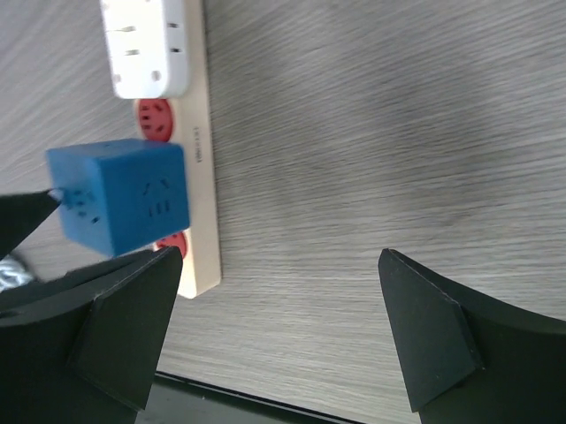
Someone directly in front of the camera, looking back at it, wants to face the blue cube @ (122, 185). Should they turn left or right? Right.
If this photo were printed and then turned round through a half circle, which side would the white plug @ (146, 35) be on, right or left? Right.
